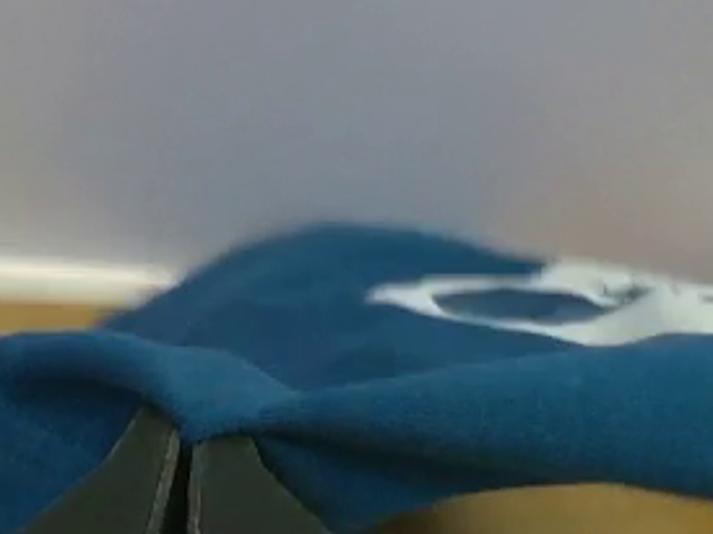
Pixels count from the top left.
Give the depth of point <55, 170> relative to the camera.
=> The camera sees point <55, 170> at a depth of 60.2 cm.
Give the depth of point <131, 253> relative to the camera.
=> The camera sees point <131, 253> at a depth of 67.3 cm.
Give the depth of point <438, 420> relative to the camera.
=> The camera sees point <438, 420> at a depth of 13.2 cm.
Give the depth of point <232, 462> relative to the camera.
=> The camera sees point <232, 462> at a depth of 10.7 cm.
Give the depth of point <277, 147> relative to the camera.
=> The camera sees point <277, 147> at a depth of 64.0 cm.
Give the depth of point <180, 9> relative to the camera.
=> The camera sees point <180, 9> at a depth of 54.5 cm.
